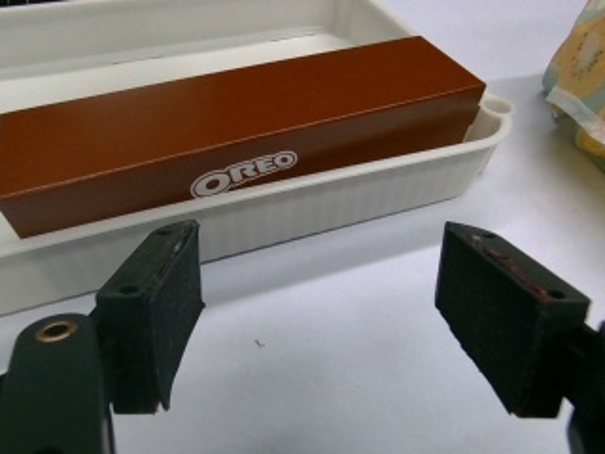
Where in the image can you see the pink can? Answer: no pink can in this image
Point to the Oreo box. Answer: (227, 133)
